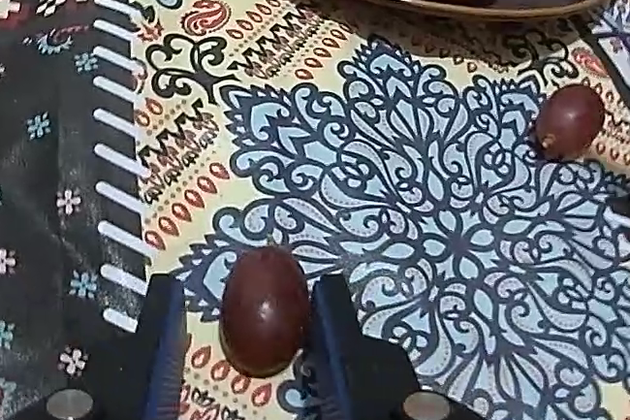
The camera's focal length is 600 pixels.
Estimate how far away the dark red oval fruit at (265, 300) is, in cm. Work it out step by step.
Physical size ≈ 2.8 cm
Opposite edges: (265, 245), (265, 377)
Size in the image = 377 - 245 = 132 px
Distance = focal length · physical size / size in the image = 600 · 2.8 / 132 = 12.7 cm
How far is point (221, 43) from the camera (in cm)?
17.3
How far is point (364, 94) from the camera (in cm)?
17.0
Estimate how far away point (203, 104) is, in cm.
16.1
